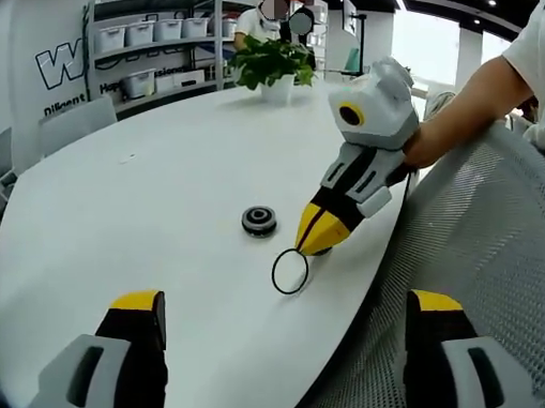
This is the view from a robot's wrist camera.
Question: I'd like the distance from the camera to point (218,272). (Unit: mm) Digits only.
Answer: 237

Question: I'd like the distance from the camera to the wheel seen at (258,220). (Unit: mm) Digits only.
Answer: 275

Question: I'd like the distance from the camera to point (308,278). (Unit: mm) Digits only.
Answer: 228

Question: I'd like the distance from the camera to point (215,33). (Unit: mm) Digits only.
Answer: 1949

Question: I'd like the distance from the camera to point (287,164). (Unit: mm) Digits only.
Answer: 432

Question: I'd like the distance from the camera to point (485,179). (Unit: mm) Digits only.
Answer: 166

